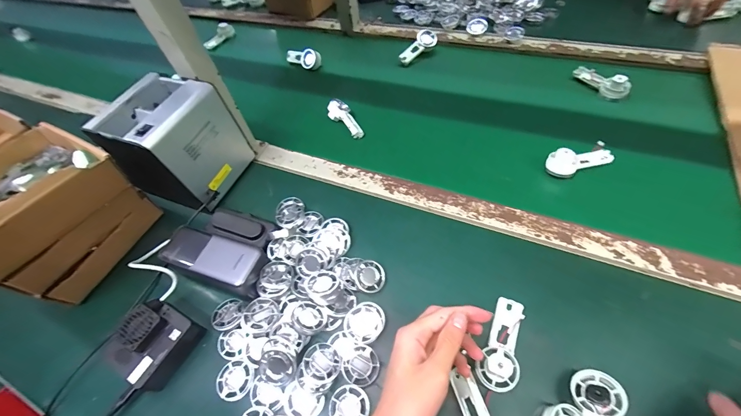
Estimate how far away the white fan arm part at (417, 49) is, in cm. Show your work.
Endpoints: (398, 58), (435, 33)
True size ≈ 9.7 cm
Size in the image = √((435 − 398)² + (58 − 33)²) = 45 px
Focal length ≈ 320 px
Distance from the camera = focal length × true size / size in the image = 320 × 9.7 / 45 = 69.0 cm
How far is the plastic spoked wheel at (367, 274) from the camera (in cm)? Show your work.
Endpoints: (369, 259), (369, 293)
True size ≈ 4.1 cm
Size in the image = 293 − 259 = 34 px
Distance from the camera = focal length × true size / size in the image = 320 × 4.1 / 34 = 38.6 cm
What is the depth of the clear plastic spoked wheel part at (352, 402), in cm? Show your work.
Endpoints: (329, 403), (370, 403)
True size ≈ 4.1 cm
Size in the image = 370 − 329 = 41 px
Distance from the camera = focal length × true size / size in the image = 320 × 4.1 / 41 = 32.0 cm
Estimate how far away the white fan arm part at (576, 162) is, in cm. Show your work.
Endpoints: (546, 172), (609, 149)
True size ≈ 9.8 cm
Size in the image = √((609 − 546)² + (172 − 149)²) = 67 px
Distance from the camera = focal length × true size / size in the image = 320 × 9.8 / 67 = 46.8 cm
